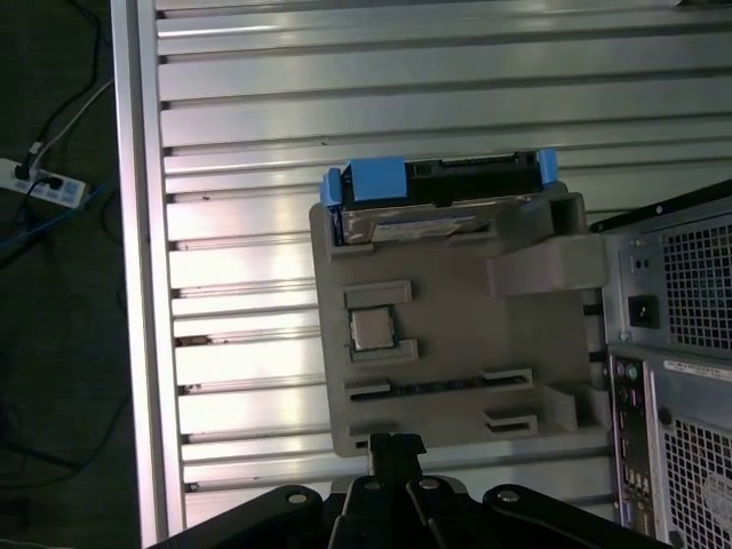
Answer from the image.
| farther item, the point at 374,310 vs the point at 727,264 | The point at 374,310. |
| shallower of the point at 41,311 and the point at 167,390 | The point at 167,390. |
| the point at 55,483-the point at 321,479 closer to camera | The point at 321,479. |
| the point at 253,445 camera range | 371mm. |
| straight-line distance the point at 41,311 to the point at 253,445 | 1111mm. |
